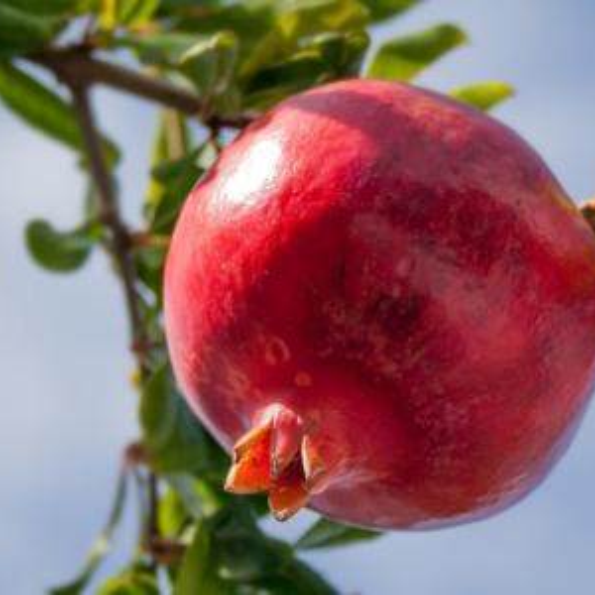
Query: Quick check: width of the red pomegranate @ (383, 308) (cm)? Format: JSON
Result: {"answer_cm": 8.6}
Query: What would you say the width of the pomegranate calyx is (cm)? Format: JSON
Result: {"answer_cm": 2.1}
